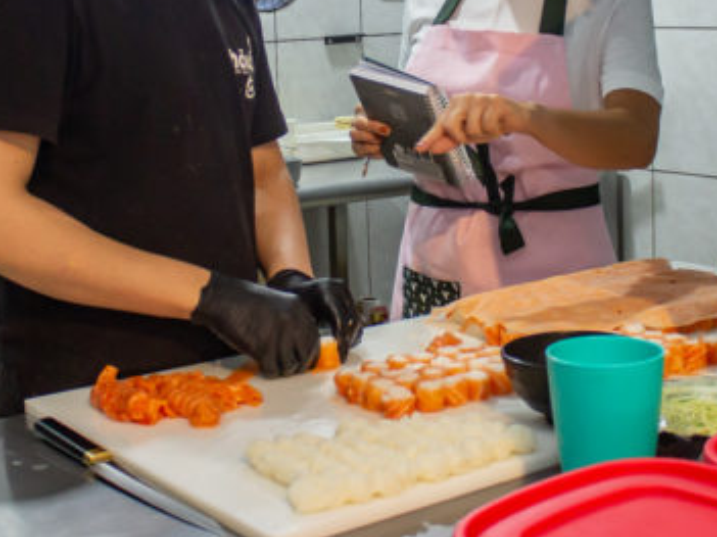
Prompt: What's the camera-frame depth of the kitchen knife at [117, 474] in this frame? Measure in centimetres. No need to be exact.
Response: 188 centimeters

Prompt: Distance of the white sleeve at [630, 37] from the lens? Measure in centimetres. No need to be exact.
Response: 275 centimeters

